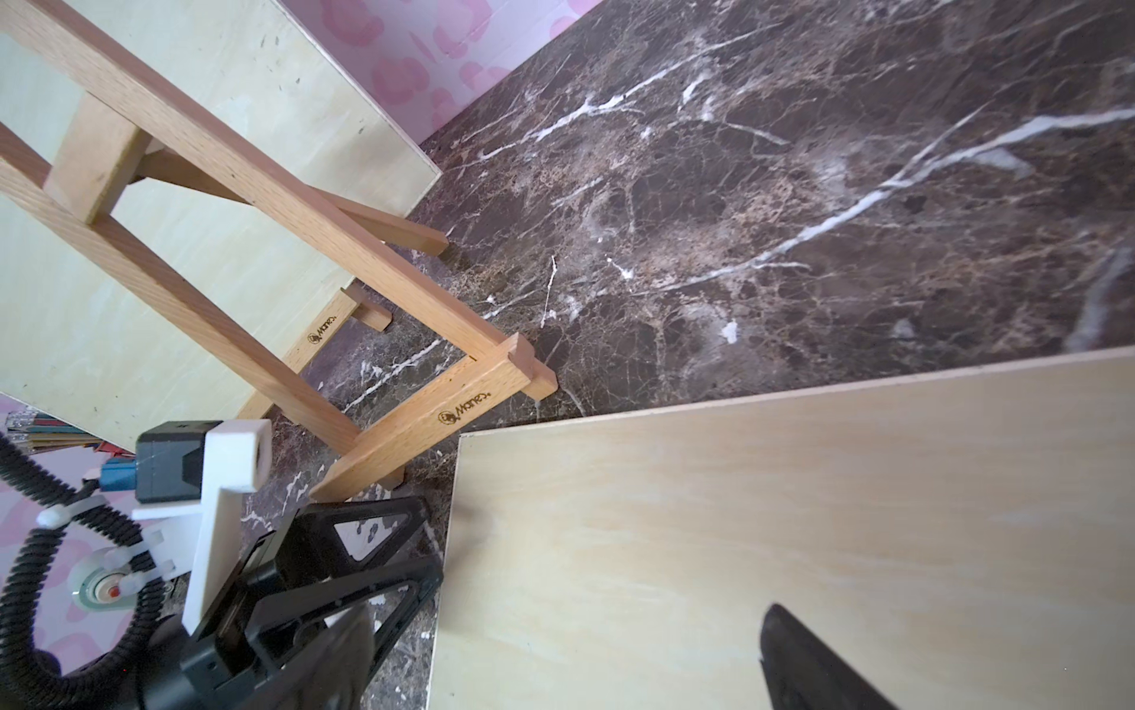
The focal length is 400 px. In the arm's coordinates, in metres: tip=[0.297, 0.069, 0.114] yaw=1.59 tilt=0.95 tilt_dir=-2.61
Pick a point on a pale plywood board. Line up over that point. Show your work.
Pale plywood board: pixel (920, 509)
Spot straight below the gripper: (701, 545)
Error right in the image ~ 0.078 m
Error up in the image ~ 0.015 m
Image right, in the arm's axes = (cos(yaw), sin(yaw)) = (cos(1.59), sin(1.59)) = (-0.019, 1.000)
Image up, in the arm's axes = (-sin(yaw), cos(yaw)) = (-1.000, -0.019)
Move = error right * image right + error up * image up = 0.078 * (-0.019, 1.000) + 0.015 * (-1.000, -0.019) = (-0.016, 0.078) m
Goal = tip + move = (0.297, 0.069) + (-0.016, 0.078) = (0.281, 0.147) m
Length of the move = sqrt((-0.016)**2 + 0.078**2) = 0.080 m
Lined up already (within 0.02 m)? 0.080 >= 0.02, so no
